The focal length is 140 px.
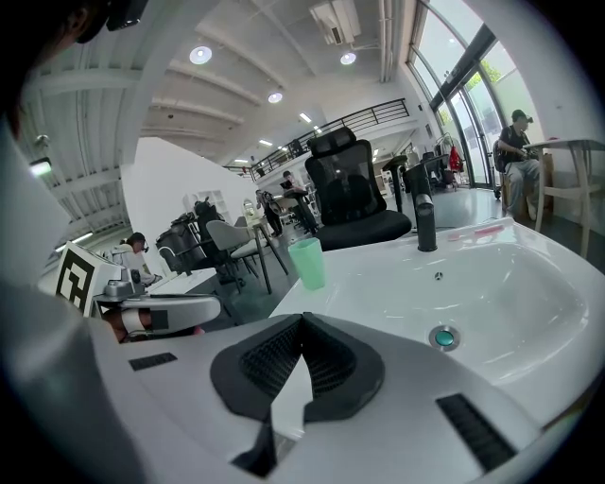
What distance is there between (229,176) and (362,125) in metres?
4.89

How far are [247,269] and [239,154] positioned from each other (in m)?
5.57

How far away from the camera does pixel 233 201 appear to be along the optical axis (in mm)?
3935

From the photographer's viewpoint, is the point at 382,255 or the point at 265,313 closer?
the point at 382,255

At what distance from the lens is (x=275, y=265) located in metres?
1.97

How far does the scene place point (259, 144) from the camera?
201.91 inches

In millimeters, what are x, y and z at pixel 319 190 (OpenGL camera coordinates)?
(127, 387, -1040)

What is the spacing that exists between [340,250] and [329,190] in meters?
0.74

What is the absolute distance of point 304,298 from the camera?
0.27m

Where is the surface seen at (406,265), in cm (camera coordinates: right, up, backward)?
(20.4, -4.7, -24.7)

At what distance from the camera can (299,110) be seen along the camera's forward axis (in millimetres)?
4342

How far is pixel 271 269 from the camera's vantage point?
1838 millimetres

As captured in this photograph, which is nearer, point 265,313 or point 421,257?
point 421,257

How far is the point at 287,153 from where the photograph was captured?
16.984 feet

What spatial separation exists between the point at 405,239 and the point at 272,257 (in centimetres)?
218.5

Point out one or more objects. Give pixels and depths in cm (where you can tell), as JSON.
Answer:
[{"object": "basin drain", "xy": [443, 337]}, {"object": "black faucet", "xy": [424, 221], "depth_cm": 23.4}]

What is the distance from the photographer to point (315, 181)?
1043 mm

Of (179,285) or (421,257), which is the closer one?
(421,257)
